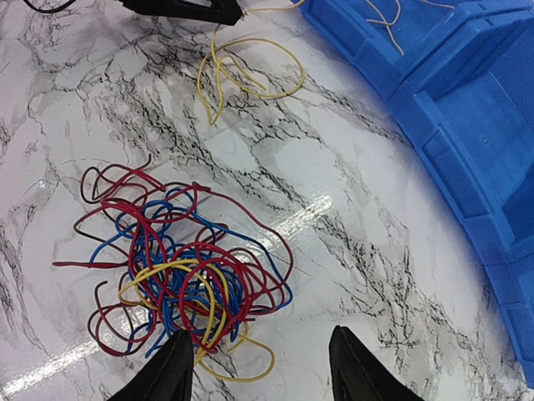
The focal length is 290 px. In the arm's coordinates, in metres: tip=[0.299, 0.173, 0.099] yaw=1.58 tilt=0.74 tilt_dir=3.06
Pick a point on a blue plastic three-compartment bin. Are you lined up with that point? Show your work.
Blue plastic three-compartment bin: pixel (459, 95)
Spot straight below the gripper: (251, 315)
Offset right in the picture ≈ 0.219 m
Offset up in the picture ≈ 0.193 m
Picture right, in the arm's axes = (cos(yaw), sin(yaw)) = (cos(1.58), sin(1.58)) = (-0.009, 1.000)
Picture up, in the arm's axes = (-sin(yaw), cos(yaw)) = (-1.000, -0.009)
Move = offset right × picture right + offset up × picture up = 0.219 × (-0.009, 1.000) + 0.193 × (-1.000, -0.009) = (-0.195, 0.217) m
Goal = tip + move = (0.299, 0.173) + (-0.195, 0.217) = (0.104, 0.390) m
Distance to move = √((-0.195)² + 0.217²) = 0.292 m
Lined up (within 0.02 m)? 0.292 ≥ 0.02, so no
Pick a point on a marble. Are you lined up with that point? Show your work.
Marble: pixel (98, 77)
Spot straight below the gripper: (251, 315)
Offset right in the picture ≈ -0.141 m
Offset up in the picture ≈ 0.195 m
Picture right, in the arm's axes = (cos(yaw), sin(yaw)) = (cos(1.58), sin(1.58)) = (-0.009, 1.000)
Picture up, in the arm's axes = (-sin(yaw), cos(yaw)) = (-1.000, -0.009)
Move = offset right × picture right + offset up × picture up = -0.141 × (-0.009, 1.000) + 0.195 × (-1.000, -0.009) = (-0.194, -0.143) m
Goal = tip + move = (0.299, 0.173) + (-0.194, -0.143) = (0.105, 0.030) m
Distance to move = √((-0.194)² + (-0.143)²) = 0.241 m
Lined up (within 0.02 m)? 0.241 ≥ 0.02, so no
